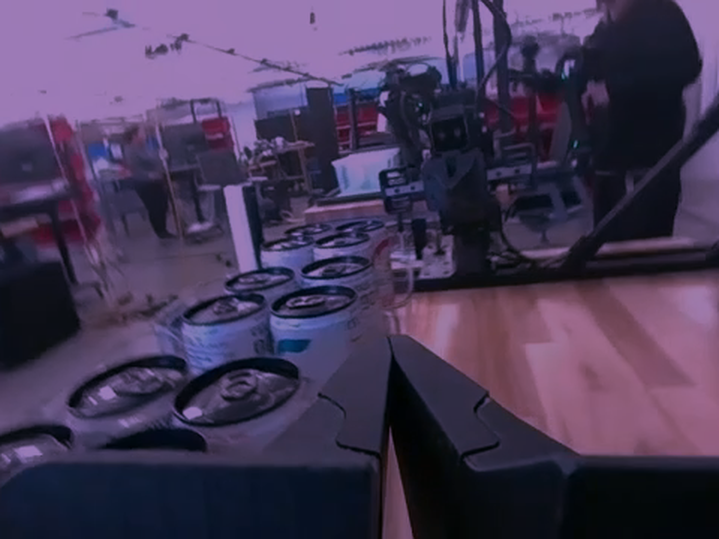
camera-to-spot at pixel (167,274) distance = 3.98 m.
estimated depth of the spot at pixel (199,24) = 3.40 m.
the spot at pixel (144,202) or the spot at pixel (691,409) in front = The spot at pixel (691,409).
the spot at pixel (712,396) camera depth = 0.39 m.
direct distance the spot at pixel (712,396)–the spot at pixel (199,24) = 3.80 m.
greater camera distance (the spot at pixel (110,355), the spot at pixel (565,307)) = The spot at pixel (110,355).
